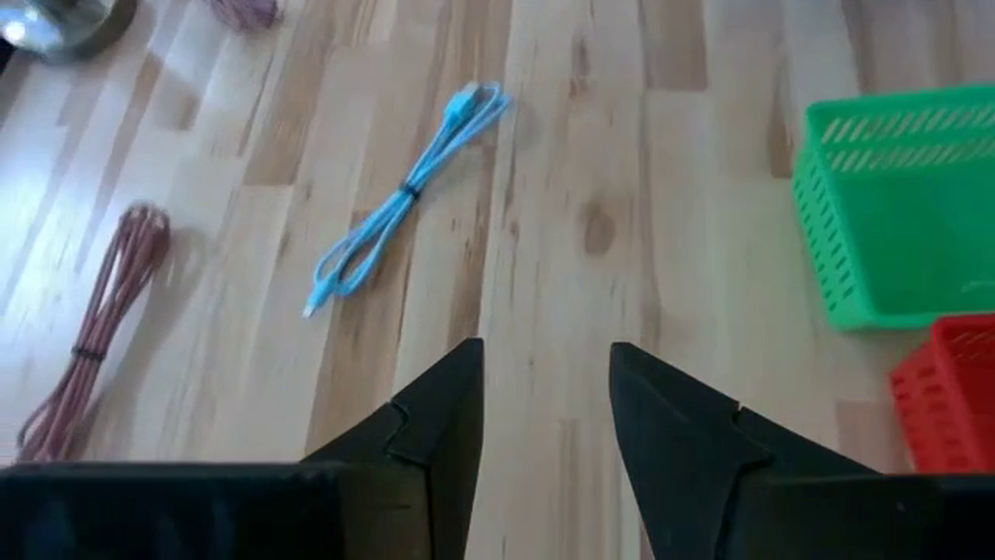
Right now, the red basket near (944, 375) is 184 mm from the gripper tips.
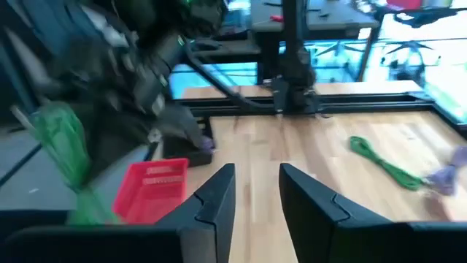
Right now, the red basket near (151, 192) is 419 mm from the gripper tips.
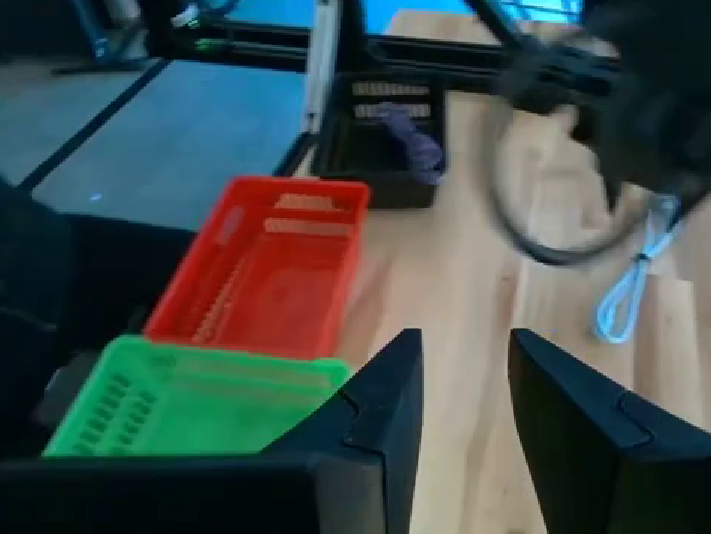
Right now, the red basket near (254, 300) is 310 mm from the gripper tips.
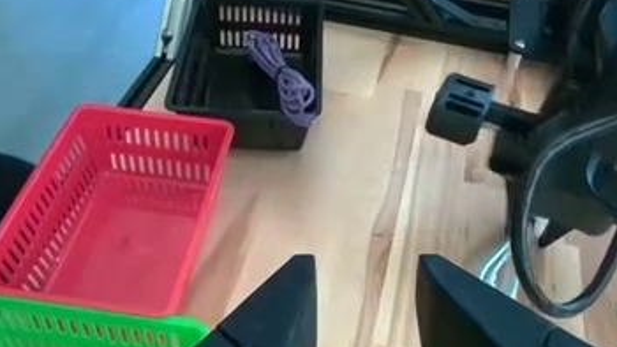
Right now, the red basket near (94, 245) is 328 mm from the gripper tips.
